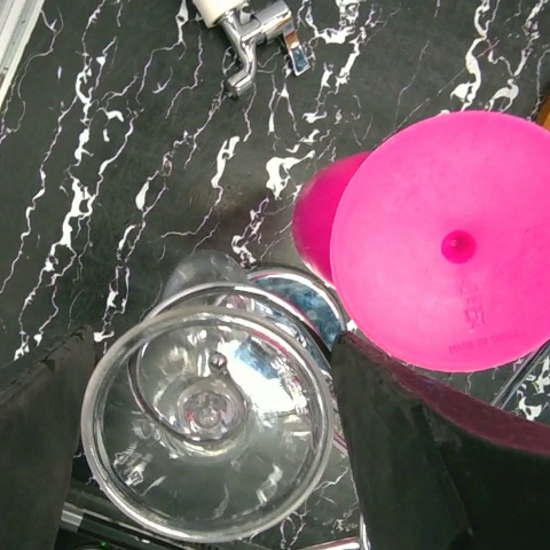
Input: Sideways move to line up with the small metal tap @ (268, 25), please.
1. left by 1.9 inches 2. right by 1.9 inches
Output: 2
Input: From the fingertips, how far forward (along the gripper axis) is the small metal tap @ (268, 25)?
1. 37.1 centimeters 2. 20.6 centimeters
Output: 1
